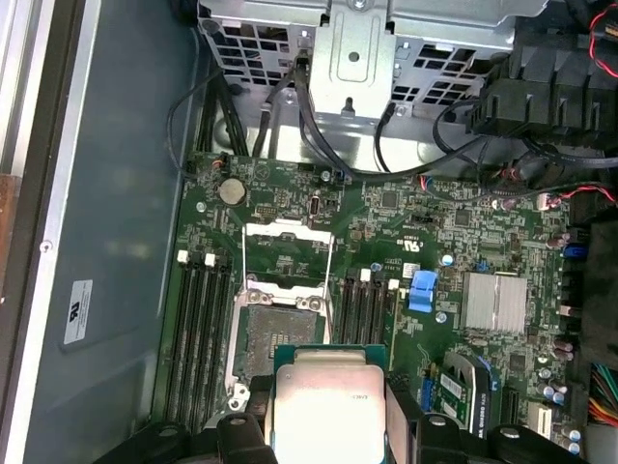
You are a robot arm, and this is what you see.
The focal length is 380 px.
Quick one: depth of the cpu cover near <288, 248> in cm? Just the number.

29.8

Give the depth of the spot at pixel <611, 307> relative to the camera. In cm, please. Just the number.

24.3

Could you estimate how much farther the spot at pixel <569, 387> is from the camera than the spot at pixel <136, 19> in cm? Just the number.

8.0

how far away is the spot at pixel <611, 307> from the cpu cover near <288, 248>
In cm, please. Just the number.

22.0

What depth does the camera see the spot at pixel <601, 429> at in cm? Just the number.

26.7

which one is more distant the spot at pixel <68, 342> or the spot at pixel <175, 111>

spot at pixel <175, 111>

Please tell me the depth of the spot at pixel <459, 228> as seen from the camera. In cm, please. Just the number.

29.8

